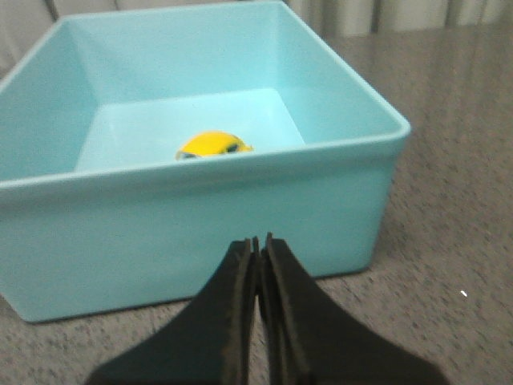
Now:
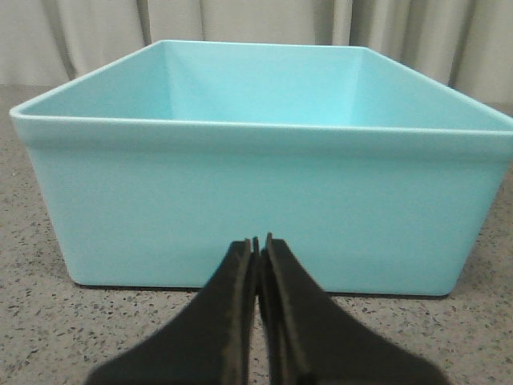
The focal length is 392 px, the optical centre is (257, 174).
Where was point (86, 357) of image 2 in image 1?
out of view
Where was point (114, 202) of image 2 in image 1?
[42, 257]
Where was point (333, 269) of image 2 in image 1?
hidden
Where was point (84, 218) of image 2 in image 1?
[16, 275]
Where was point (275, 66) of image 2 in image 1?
[193, 32]
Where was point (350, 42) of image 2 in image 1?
out of view
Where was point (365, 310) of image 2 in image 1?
hidden
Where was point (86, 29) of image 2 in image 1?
out of view
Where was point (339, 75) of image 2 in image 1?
[261, 34]
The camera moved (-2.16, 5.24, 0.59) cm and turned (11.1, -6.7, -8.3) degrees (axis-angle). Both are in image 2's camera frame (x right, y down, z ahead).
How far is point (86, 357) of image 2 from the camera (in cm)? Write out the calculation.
Match in image 1: out of view, so can't triangulate
Estimated depth ~ 18.5 cm
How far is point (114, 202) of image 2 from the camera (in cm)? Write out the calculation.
Match in image 1: (42, 257)
Lens distortion: small
With the camera's turn undone = (42, 257) rotated by (-11.1, 6.7, 8.3) degrees = (74, 304)
Disparity in y = 304 - 202 = 102 px
Pixels from centre = 304 - 174 = 130 px
Depth = (focal length * move down - pixels from centre * move ahead) / disparity = (392 * 5.24 - 130 * 0.59) / 102 = (2054.08 - 76.7) / 102 = 1977.38 / 102 = 19.4 cm
